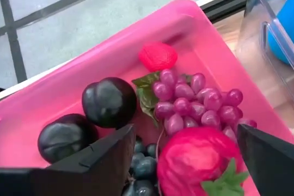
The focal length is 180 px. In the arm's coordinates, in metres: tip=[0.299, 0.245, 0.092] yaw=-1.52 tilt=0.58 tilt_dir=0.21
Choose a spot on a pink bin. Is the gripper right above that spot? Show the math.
Pink bin: at (60, 81)
Where the gripper would land: (188, 132)
Offset right in the image ≈ -0.135 m
Offset up in the image ≈ 0.054 m
Image right, in the arm's axes = (cos(yaw), sin(yaw)) = (cos(-1.52), sin(-1.52)) = (0.051, -0.999)
Image up, in the arm's axes = (-sin(yaw), cos(yaw)) = (0.999, 0.051)
Move = offset right × image right + offset up × image up = -0.135 × (0.051, -0.999) + 0.054 × (0.999, 0.051) = (0.047, 0.138) m
Target = tip + move = (0.299, 0.245) + (0.047, 0.138) = (0.346, 0.383) m
Distance to move = √(0.047² + 0.138²) = 0.146 m
Lined up (within 0.02 m)? 0.146 ≥ 0.02, so no
